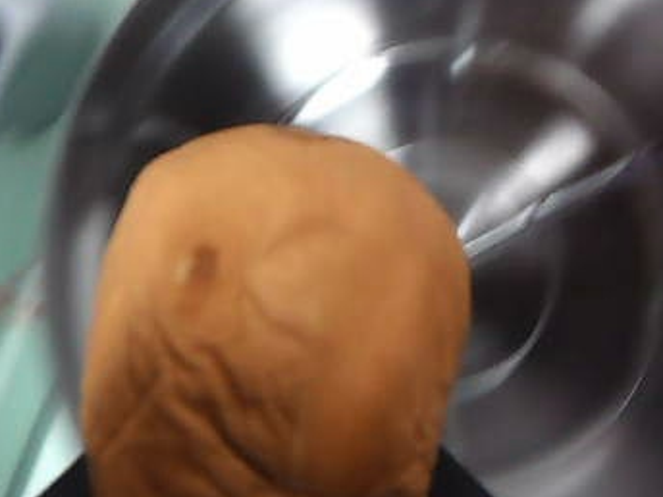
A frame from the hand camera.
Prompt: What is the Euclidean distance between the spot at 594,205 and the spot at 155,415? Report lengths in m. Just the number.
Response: 0.155

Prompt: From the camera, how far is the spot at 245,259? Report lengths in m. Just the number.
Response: 0.085

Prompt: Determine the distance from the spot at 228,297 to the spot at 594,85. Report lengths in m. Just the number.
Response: 0.145

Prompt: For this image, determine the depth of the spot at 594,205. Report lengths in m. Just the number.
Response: 0.214

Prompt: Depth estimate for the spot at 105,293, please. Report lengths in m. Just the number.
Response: 0.094

